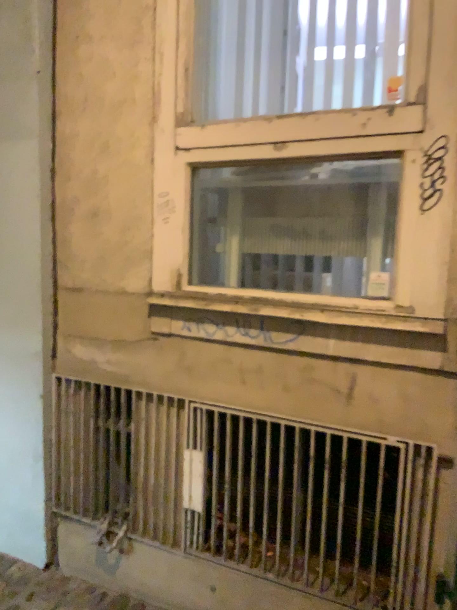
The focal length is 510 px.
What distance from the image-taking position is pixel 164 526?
2.00 meters

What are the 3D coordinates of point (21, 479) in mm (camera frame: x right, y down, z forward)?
(-946, 828, 2348)

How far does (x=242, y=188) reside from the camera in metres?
1.99

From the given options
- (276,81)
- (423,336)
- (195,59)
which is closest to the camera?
(423,336)

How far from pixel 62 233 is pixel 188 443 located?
1.00m

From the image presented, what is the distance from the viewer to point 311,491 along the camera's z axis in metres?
1.93

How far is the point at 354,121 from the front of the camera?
1.53m

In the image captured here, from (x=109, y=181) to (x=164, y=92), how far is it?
1.30ft

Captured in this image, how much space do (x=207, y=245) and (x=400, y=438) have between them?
1128mm

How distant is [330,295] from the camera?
5.38 feet

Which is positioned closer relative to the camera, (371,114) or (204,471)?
(371,114)

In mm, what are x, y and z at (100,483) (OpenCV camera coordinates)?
(-537, 780, 2154)

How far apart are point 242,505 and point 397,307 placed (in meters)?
1.02

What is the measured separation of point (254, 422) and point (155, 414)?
1.30 feet

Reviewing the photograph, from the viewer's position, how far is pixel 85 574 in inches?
87.1

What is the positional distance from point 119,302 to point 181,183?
53cm

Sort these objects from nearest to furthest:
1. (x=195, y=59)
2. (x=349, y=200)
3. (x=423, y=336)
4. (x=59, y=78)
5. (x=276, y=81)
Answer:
1. (x=423, y=336)
2. (x=349, y=200)
3. (x=195, y=59)
4. (x=276, y=81)
5. (x=59, y=78)

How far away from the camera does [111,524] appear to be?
213 cm

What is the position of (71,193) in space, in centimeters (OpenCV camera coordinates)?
(-64, -43, 209)

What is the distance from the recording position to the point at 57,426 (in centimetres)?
222

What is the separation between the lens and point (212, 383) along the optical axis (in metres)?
1.85

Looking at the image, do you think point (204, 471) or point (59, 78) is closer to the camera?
point (204, 471)

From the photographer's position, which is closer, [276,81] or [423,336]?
[423,336]
